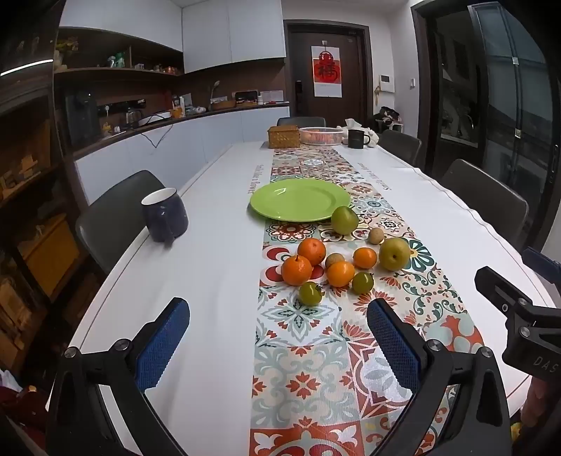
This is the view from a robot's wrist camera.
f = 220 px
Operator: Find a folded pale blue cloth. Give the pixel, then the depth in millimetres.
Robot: folded pale blue cloth not found
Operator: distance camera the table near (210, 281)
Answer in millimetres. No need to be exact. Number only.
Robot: 298
